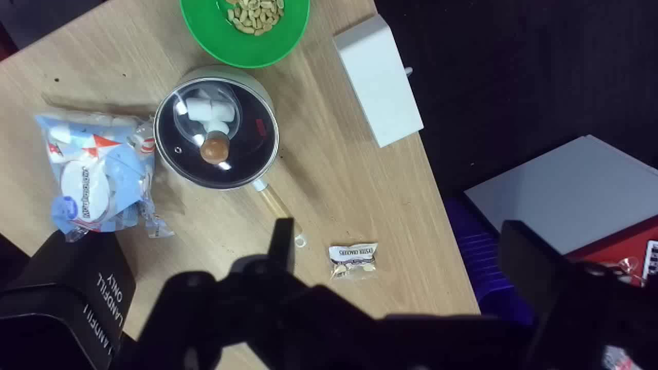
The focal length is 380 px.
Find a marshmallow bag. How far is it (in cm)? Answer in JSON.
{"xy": [98, 174], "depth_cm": 53.5}
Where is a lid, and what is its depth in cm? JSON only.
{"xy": [246, 156], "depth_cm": 54.4}
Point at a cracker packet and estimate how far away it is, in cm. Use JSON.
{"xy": [353, 261], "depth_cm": 78.6}
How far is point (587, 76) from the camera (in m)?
1.466
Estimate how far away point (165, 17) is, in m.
0.506
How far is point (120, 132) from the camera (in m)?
0.523
